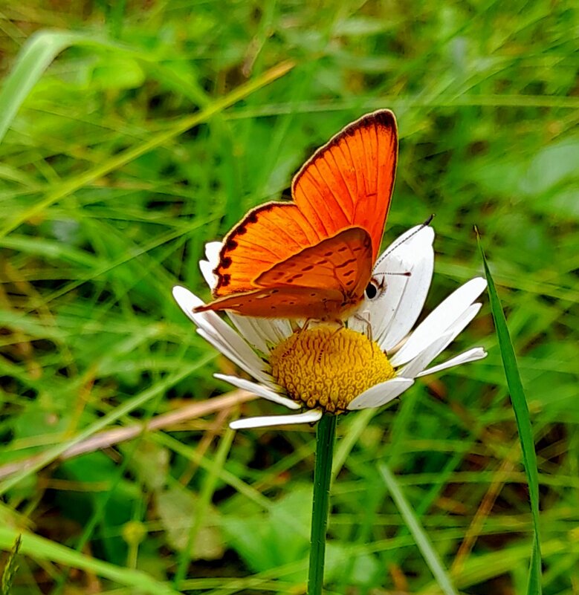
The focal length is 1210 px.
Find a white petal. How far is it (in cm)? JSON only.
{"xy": [400, 288], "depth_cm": 16.4}
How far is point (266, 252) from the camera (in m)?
0.137
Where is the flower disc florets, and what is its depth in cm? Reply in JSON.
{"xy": [328, 366], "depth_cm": 14.1}
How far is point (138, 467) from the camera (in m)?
0.190
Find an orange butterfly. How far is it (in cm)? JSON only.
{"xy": [315, 232], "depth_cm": 14.1}
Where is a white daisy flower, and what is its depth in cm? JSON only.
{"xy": [349, 348], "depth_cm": 14.5}
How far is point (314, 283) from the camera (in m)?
0.141
